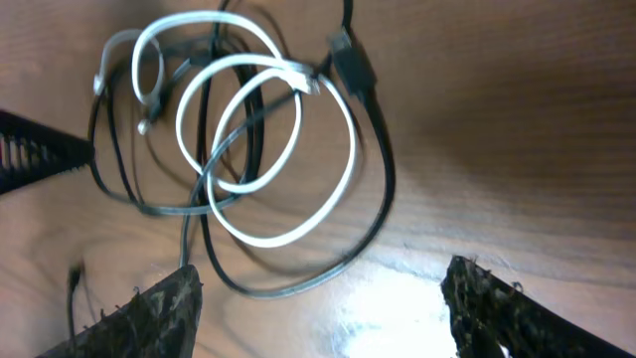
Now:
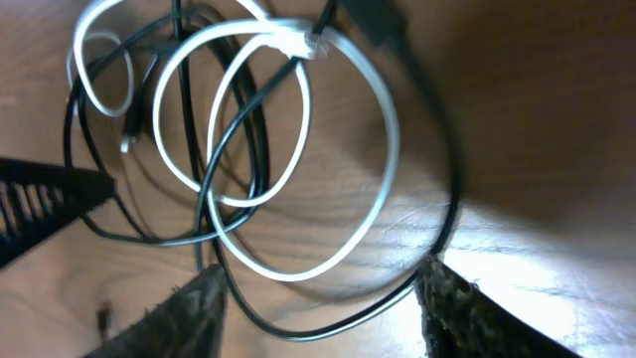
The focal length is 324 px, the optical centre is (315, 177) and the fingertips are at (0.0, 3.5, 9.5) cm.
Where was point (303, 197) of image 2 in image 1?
[279, 191]
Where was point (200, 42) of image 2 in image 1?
[228, 63]
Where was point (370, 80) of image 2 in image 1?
[345, 115]
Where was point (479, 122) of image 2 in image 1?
[409, 158]
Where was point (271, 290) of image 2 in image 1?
[239, 261]
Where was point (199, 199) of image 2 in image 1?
[197, 179]
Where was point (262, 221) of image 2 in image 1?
[245, 205]
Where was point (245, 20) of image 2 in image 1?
[266, 56]
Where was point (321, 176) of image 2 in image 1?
[296, 178]
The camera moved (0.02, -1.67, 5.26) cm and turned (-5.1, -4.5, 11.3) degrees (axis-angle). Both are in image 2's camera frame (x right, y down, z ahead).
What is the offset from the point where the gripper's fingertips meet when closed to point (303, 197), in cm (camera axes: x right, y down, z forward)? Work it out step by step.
Match in image 1: (279, 191)
Lens distortion: small
Corrected for the turn = (279, 191) rotated by (5.1, 4.5, -11.3) degrees = (305, 167)
Disparity in y = 167 - 197 = -30 px
Pixels from centre = 167 - 177 = -10 px
Depth = (focal length * move down - pixels from centre * move ahead) / disparity = (324 * (-1.67) - (-10) * 5.26) / (-30) = (-541.08 - (-52.6)) / (-30) = -488.48 / (-30) = 16.3 cm
Right of the camera = (x - centre x) * depth / focal length = (303 - 315) * 16.3 / 324 = -0.6 cm
Down from the camera = (y - centre y) * depth / focal length = (197 - 177) * 16.3 / 324 = 1.0 cm
From the fingertips = (right, down, depth) - fingertips = (-0.6, 1.0, 16.3) - (0.0, 3.5, 9.5) = (-0.6, -2.5, 6.8) cm
Is that point where the fingertips would close? no
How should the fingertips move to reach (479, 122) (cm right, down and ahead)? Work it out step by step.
Match in image 1: (409, 158)
Lens distortion: small
Corrected for the turn = (409, 158) rotated by (5.1, 4.5, -11.3) degrees = (430, 107)
Disparity in x = 430 - 479 = -49 px
Pixels from centre = 430 - 315 = 115 px
Depth = (focal length * move right - pixels from centre * move ahead) / disparity = (324 * 0.02 - 115 * 5.26) / (-49) = (6.48 - 604.9) / (-49) = -598.42 / (-49) = 12.2 cm
Right of the camera = (x - centre x) * depth / focal length = (479 - 315) * 12.2 / 324 = 6.2 cm
Down from the camera = (y - centre y) * depth / focal length = (122 - 177) * 12.2 / 324 = -2.1 cm
From the fingertips = (right, down, depth) - fingertips = (6.2, -2.1, 12.2) - (0.0, 3.5, 9.5) = (6.2, -5.6, 2.7) cm
Is that point where the fingertips would close? no
